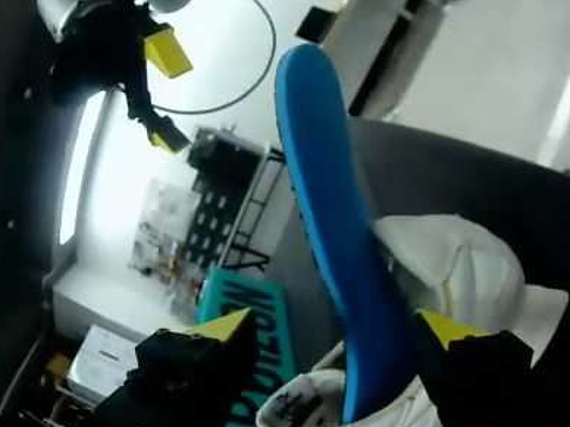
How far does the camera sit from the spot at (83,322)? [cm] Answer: Close to 288 cm.
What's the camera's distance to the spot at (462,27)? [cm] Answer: 160 cm from the camera.
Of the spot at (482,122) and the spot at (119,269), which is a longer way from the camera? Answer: It's the spot at (119,269).
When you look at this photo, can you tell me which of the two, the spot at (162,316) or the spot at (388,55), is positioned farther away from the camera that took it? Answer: The spot at (162,316) is further.
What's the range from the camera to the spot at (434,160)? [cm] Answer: It's roughly 32 cm from the lens.
